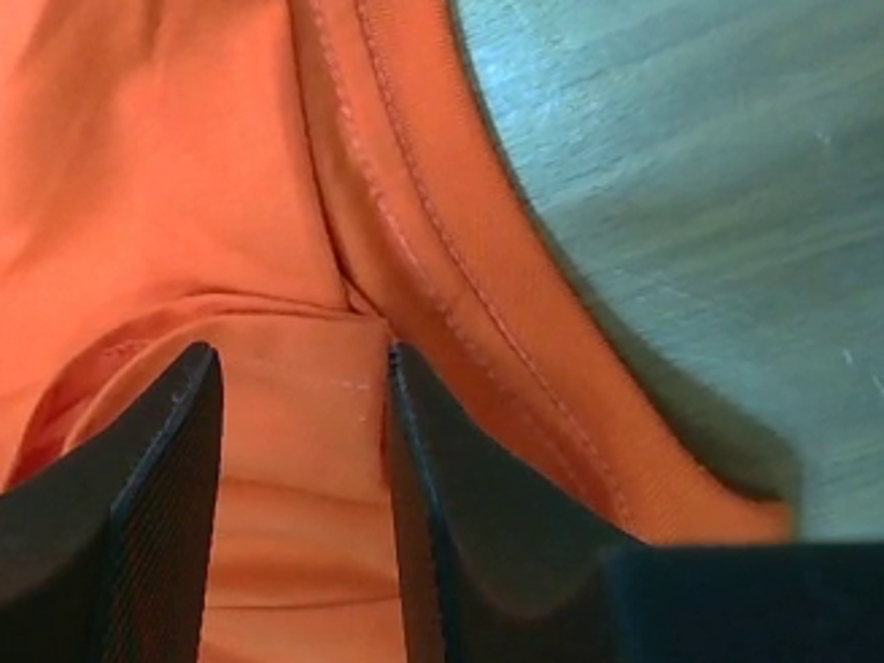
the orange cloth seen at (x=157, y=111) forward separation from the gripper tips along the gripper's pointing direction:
80 mm
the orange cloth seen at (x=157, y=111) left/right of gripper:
left
